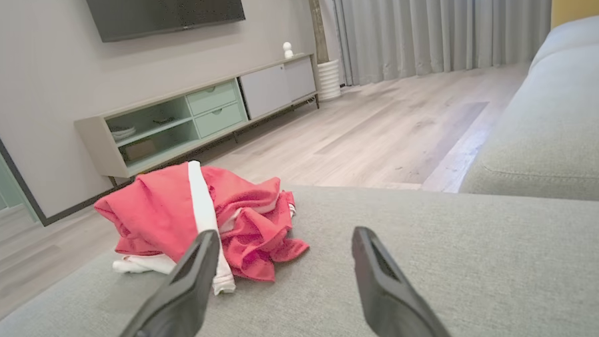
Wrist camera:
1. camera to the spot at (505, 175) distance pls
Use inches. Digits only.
20.4
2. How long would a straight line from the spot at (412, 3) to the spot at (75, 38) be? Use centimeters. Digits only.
289.6
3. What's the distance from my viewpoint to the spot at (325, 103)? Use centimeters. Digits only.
333.4
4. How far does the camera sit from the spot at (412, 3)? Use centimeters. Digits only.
338.6
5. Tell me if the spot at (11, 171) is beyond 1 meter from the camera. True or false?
True
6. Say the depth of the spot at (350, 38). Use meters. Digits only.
3.839
